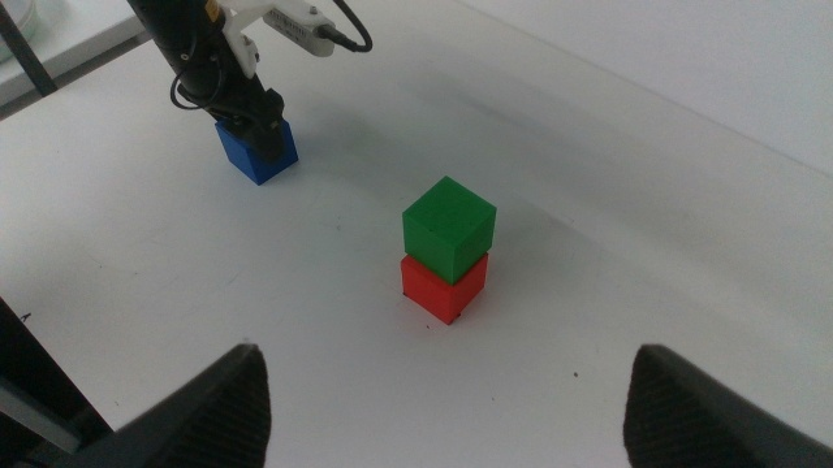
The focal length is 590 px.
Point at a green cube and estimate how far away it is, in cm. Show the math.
Location: (449, 219)
Endpoints: (422, 263), (473, 194)
Span in the image = √((473 − 422)² + (263 − 194)²) = 86 px
True span ≈ 6.5 cm
Depth = focal length × true span / span in the image = 590 × 6.5 / 86 = 44.6 cm
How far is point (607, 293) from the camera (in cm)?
49.4
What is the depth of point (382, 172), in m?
0.580
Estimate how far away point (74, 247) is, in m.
0.531
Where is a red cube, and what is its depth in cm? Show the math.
Location: (444, 298)
Endpoints: (404, 290), (482, 289)
Span in the image = √((482 − 404)² + (290 − 289)²) = 78 px
True span ≈ 6.4 cm
Depth = focal length × true span / span in the image = 590 × 6.4 / 78 = 48.4 cm
